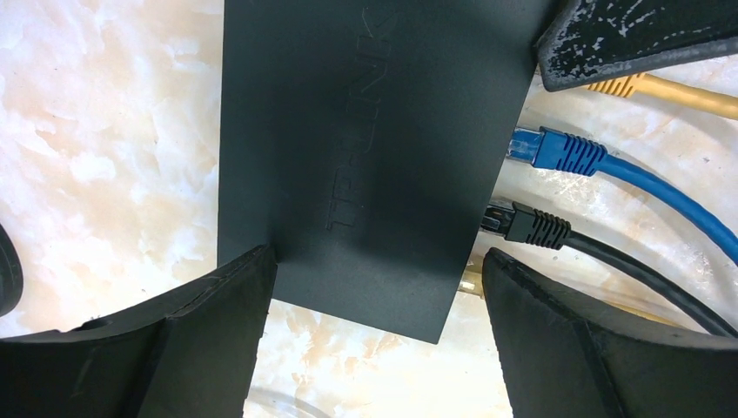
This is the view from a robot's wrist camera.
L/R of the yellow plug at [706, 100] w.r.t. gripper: Right.
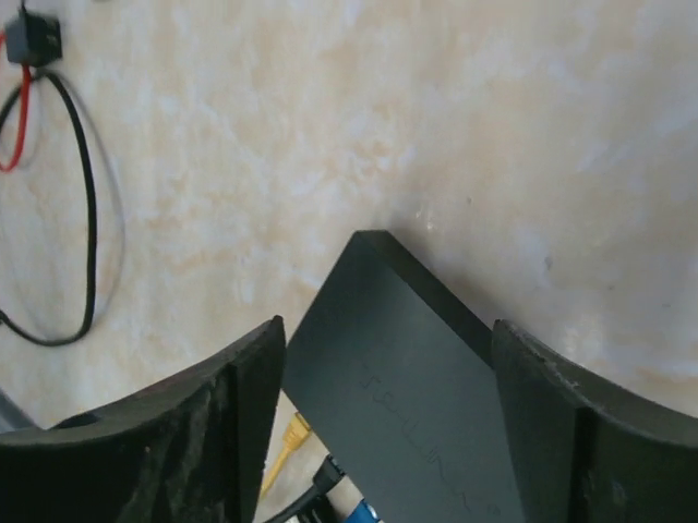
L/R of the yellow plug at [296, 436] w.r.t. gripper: Left.
